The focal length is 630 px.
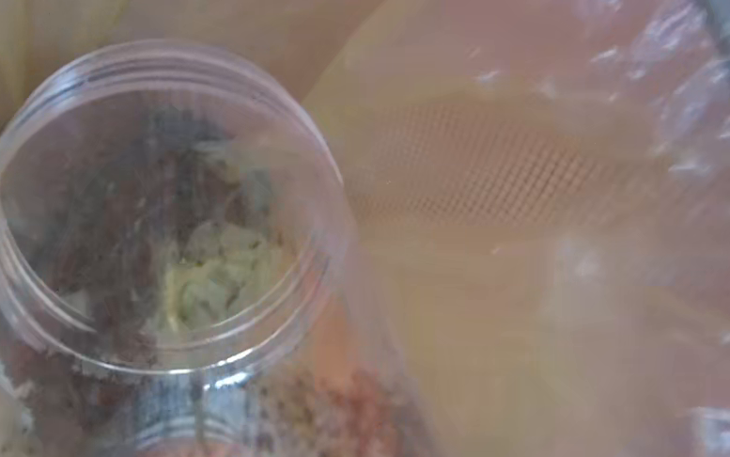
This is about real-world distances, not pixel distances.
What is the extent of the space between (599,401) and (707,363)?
22 millimetres

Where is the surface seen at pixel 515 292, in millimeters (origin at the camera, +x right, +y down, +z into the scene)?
(40, 17, 209)

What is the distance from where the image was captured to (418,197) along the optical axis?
249 mm

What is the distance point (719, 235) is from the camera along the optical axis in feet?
0.585

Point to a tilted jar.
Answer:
(153, 338)

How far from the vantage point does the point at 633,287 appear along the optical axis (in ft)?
0.604

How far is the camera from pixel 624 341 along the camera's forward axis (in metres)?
0.176

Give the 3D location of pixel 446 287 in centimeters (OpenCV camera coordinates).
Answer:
(2.4, 1.8, 23.5)

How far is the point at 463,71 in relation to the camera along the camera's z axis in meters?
0.208

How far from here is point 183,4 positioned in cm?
25.2

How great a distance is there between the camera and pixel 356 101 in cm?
24.7

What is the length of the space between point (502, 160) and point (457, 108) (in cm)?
2.1

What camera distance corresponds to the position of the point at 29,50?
24.6 centimetres
